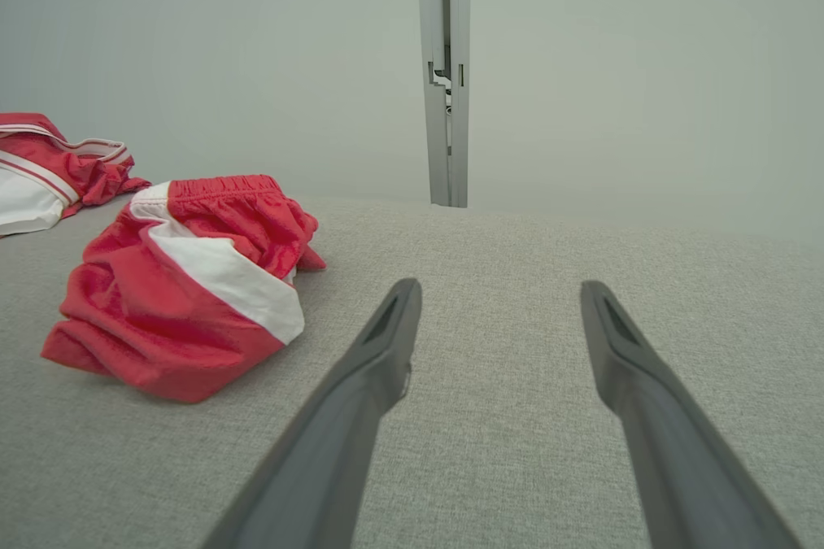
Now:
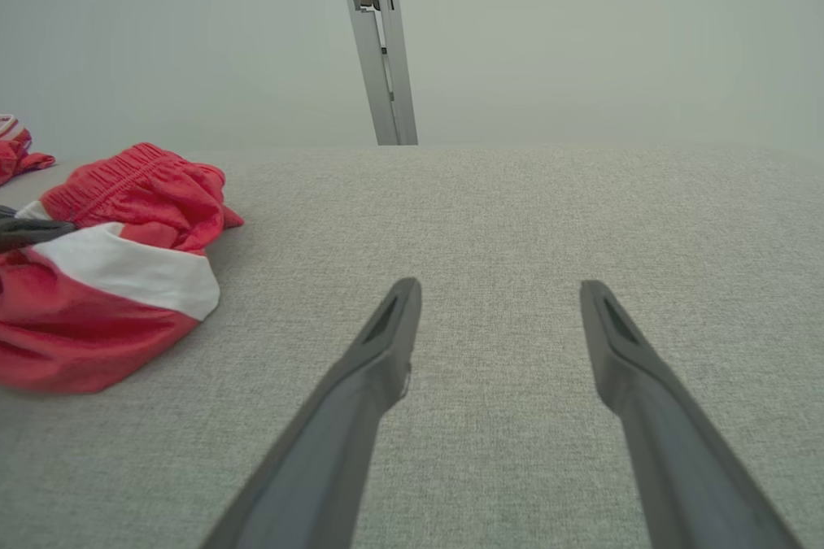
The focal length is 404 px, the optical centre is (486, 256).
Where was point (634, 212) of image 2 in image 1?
[677, 298]
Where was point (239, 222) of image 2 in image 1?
[321, 264]
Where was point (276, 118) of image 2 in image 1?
[340, 167]
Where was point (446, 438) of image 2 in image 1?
[508, 492]
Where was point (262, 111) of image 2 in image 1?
[329, 160]
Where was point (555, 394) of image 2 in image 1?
[605, 464]
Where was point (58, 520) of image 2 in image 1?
[159, 523]
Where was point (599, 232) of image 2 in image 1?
[645, 314]
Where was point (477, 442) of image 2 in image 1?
[536, 499]
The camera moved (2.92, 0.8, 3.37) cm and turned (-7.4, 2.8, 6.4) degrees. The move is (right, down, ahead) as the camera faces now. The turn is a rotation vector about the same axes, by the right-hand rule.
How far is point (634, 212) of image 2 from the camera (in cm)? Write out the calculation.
Match in image 1: (677, 298)
Lens distortion: small
With the camera's turn undone = (677, 298) rotated by (7.4, -2.8, -6.4) degrees = (654, 225)
Disparity in x = 654 - 634 = 20 px
Pixels from centre = 654 - 486 = 168 px
Depth = (focal length × move right - pixels from centre × move ahead) / disparity = (404 × 2.92 - 168 × 3.37) / 20 = (1179.68 - 566.16) / 20 = 613.52 / 20 = 30.7 cm
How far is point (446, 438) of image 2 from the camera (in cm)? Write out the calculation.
Match in image 1: (508, 492)
Lens distortion: small
With the camera's turn undone = (508, 492) rotated by (7.4, -2.8, -6.4) degrees = (509, 424)
Disparity in x = 509 - 446 = 63 px
Pixels from centre = 509 - 486 = 23 px
Depth = (focal length × move right - pixels from centre × move ahead) / disparity = (404 × 2.92 - 23 × 3.37) / 63 = (1179.68 - 77.51) / 63 = 1102.17 / 63 = 17.5 cm
